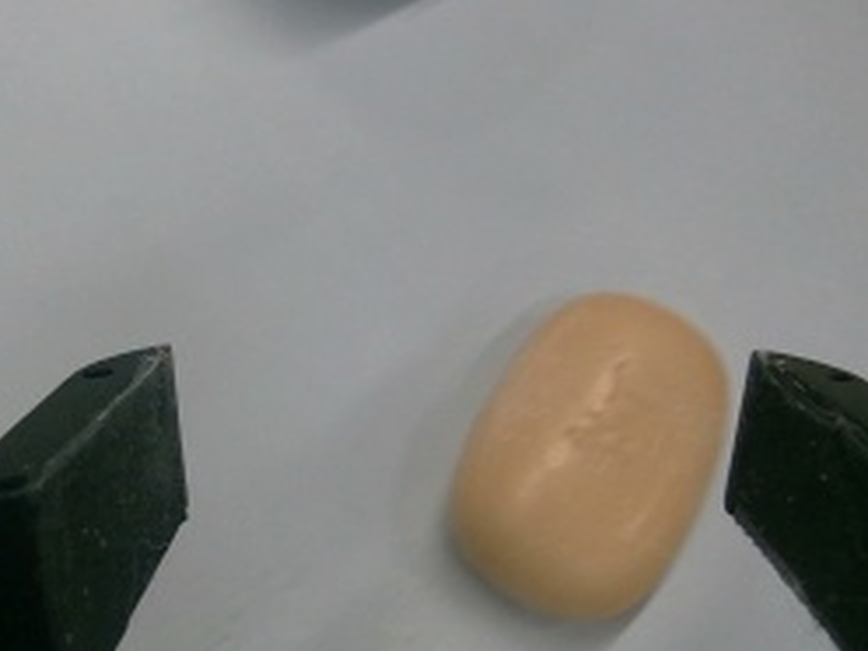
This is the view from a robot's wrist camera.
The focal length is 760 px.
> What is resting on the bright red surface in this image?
The surface is pale grey rather than bright red, and a smooth, tan, rounded bar rests on it.
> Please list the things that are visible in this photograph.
Tan rounded bar, two gripper fingers, pale grey surface
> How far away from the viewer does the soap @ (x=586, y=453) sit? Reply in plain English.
Maybe 0.182 m.
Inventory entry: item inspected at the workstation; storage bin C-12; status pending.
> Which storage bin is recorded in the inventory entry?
Bin C-12
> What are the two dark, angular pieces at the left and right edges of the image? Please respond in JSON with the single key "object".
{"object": "gripper fingers"}
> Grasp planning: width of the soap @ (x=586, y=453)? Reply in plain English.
Probably around 0.058 m.
